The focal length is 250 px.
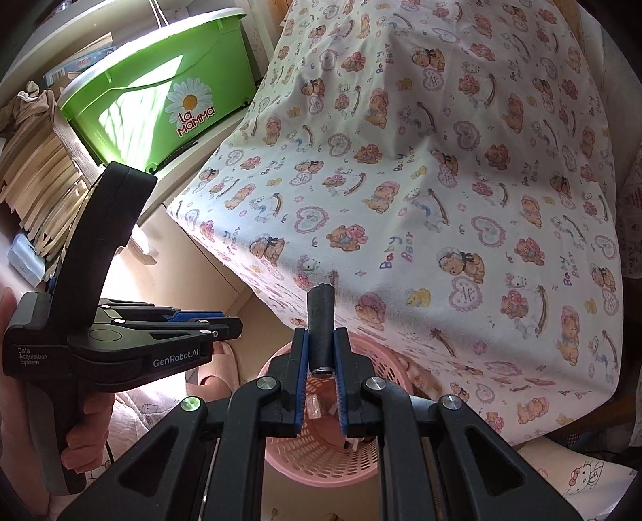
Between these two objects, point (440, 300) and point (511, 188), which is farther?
point (511, 188)

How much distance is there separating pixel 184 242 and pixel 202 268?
8.5 cm

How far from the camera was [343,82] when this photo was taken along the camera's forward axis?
264mm

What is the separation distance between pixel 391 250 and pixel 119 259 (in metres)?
0.452

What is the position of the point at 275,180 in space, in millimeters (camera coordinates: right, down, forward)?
(-55, -99, 291)

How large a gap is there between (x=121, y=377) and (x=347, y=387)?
0.304 feet

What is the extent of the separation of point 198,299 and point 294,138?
17.09 inches

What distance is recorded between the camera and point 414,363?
33.7 centimetres

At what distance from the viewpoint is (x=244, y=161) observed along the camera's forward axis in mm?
344

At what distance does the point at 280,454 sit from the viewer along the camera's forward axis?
0.962 feet

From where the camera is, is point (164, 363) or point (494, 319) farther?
point (494, 319)

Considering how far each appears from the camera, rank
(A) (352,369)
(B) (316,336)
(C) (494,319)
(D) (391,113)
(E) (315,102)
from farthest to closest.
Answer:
(E) (315,102)
(D) (391,113)
(C) (494,319)
(B) (316,336)
(A) (352,369)

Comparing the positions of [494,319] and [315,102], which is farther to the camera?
[315,102]

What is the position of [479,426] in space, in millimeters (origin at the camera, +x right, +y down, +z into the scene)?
(45, 47, 48)

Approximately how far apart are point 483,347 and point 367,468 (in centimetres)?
26.4

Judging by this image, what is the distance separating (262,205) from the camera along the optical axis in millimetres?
264

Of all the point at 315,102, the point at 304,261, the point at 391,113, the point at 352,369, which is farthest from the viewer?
the point at 315,102

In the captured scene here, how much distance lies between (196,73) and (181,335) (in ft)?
1.734

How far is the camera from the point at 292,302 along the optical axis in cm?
34.3

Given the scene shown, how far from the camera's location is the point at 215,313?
0.653ft

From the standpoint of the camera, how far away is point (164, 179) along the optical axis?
0.379 m

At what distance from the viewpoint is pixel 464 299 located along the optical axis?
0.150m

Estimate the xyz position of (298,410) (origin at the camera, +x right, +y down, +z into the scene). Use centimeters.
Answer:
(-0.7, 4.6, 6.6)
